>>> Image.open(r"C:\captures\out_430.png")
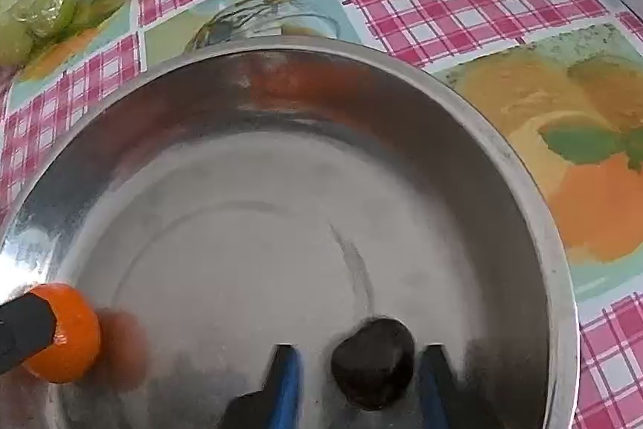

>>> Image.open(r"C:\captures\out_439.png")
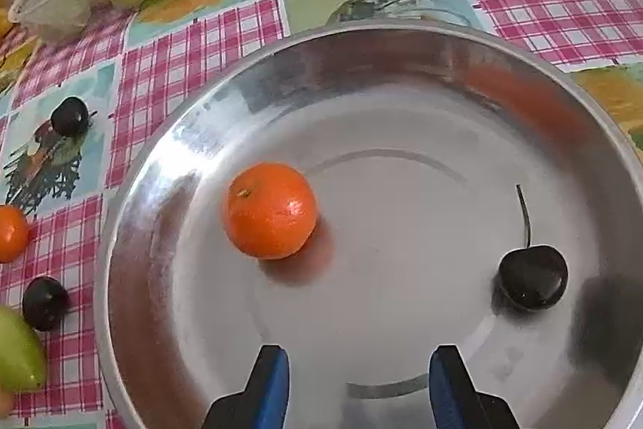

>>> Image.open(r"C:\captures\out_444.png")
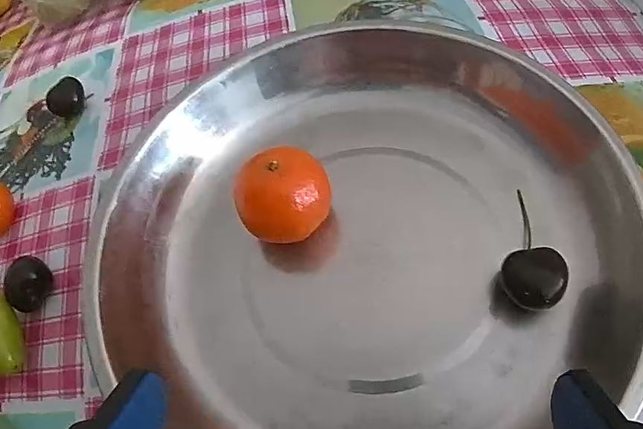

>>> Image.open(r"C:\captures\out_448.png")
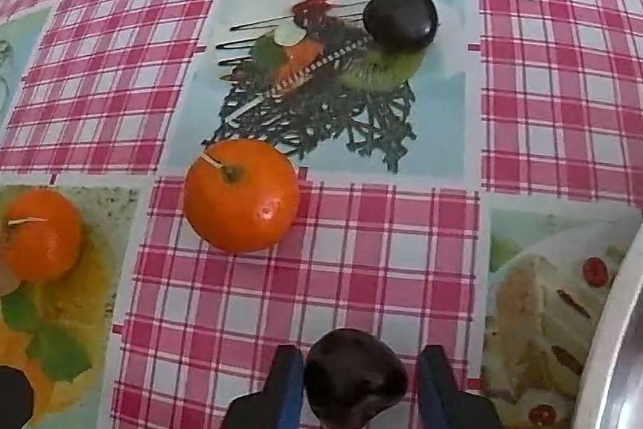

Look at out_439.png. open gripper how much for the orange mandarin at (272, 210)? about 0.041 m
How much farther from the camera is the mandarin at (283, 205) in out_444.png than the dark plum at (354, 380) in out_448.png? 0.056 m
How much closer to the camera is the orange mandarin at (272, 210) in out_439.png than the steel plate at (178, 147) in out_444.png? 0.028 m
